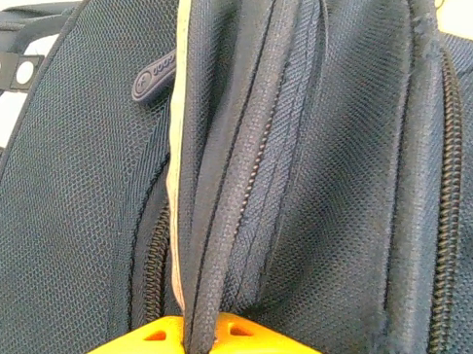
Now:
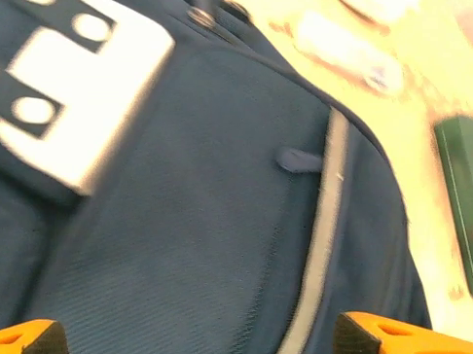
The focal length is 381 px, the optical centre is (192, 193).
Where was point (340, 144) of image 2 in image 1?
hidden
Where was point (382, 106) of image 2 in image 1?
hidden
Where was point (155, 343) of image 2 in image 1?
out of view
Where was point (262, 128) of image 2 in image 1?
hidden
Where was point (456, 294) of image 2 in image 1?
out of view
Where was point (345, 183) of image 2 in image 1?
hidden
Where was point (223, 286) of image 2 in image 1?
hidden
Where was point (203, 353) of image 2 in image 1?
out of view
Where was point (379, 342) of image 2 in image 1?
on the gripper
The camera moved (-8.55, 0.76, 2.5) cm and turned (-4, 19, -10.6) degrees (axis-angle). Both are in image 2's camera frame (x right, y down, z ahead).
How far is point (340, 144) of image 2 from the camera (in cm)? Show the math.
Match in image 1: hidden, so can't triangulate
Estimated depth: about 24.3 cm
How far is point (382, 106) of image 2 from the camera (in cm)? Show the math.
Match in image 1: hidden, so can't triangulate
Estimated depth: about 40.0 cm
